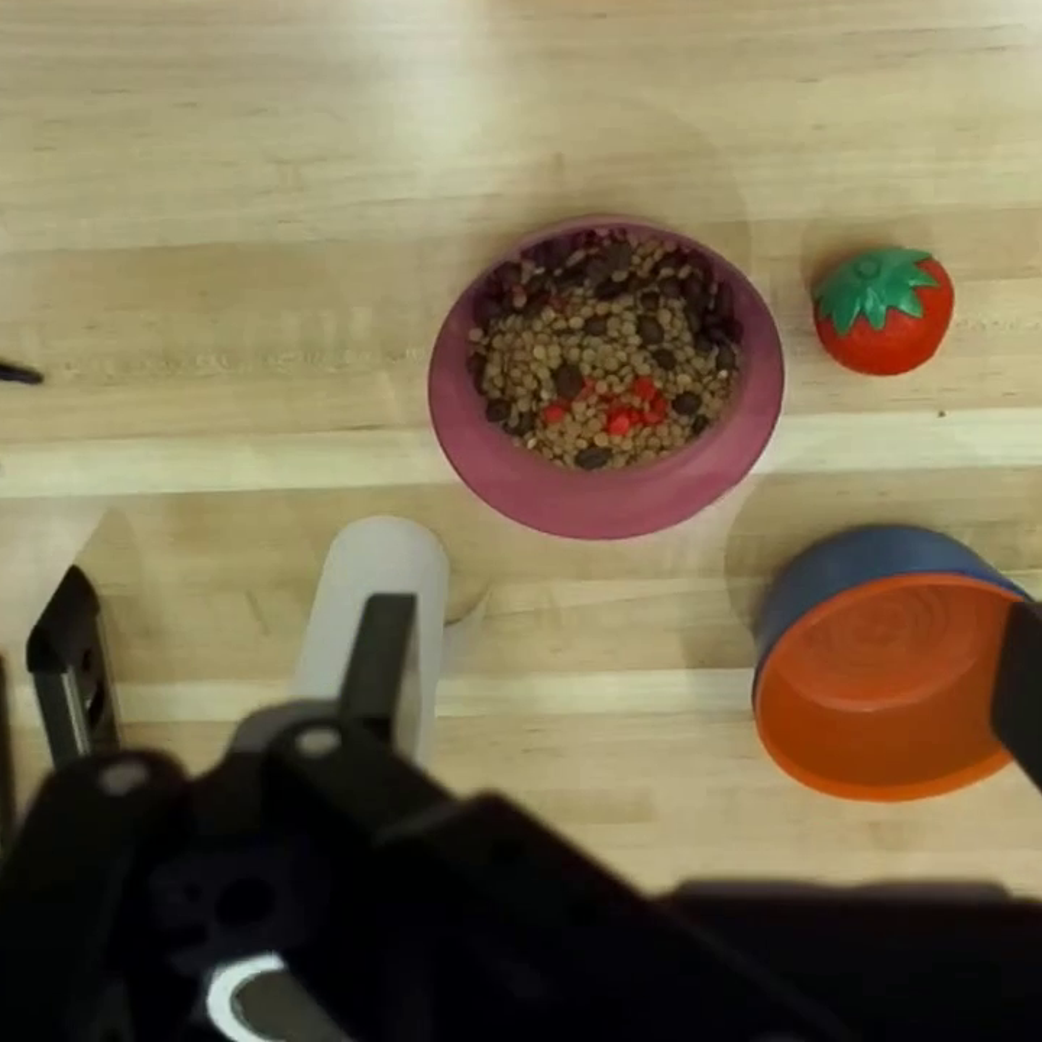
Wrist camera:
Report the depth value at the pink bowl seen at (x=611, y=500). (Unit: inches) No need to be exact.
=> 16 in
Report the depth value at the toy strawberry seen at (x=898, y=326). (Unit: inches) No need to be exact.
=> 14 in
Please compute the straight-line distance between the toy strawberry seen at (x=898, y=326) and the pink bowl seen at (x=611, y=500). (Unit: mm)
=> 117 mm
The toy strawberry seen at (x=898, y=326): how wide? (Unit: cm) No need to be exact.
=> 4 cm
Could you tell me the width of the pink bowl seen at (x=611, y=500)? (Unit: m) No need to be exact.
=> 0.12 m
